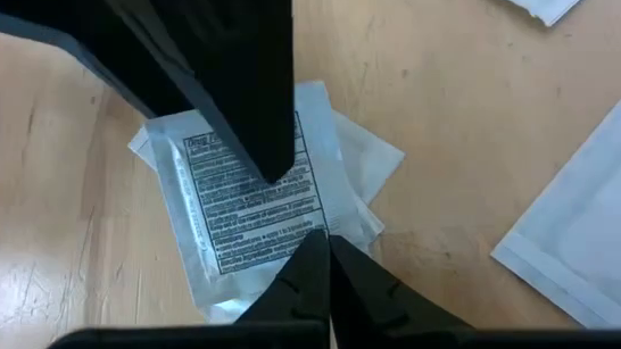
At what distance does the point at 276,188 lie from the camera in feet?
0.34

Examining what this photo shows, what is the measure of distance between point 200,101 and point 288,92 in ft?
0.06

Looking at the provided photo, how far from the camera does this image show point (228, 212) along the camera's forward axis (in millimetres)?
100

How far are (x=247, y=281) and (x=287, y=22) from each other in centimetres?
6.6

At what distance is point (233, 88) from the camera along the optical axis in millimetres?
70

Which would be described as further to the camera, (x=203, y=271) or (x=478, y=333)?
(x=203, y=271)

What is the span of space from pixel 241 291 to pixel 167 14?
2.78 inches

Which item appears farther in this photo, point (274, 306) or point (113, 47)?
point (113, 47)

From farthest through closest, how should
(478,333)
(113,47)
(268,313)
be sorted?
(113,47) > (268,313) > (478,333)

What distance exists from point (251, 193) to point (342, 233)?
2.8 cm

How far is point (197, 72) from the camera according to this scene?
0.06 m

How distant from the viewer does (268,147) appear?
8.7 centimetres

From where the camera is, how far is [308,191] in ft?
0.34

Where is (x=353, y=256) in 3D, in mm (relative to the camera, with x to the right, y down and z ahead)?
(10, 20, 88)

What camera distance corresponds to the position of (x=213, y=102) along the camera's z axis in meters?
0.07

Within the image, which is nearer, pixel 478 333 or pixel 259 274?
pixel 478 333

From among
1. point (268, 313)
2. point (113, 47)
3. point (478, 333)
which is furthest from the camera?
point (113, 47)

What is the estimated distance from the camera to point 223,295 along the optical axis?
98 mm

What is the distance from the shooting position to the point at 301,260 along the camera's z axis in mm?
85

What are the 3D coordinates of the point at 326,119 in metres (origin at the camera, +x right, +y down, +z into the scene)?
(0.005, -0.016, 0.108)

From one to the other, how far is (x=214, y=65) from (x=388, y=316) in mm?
53

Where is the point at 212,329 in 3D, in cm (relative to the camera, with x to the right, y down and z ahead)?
(-1.0, 1.5, 3.6)
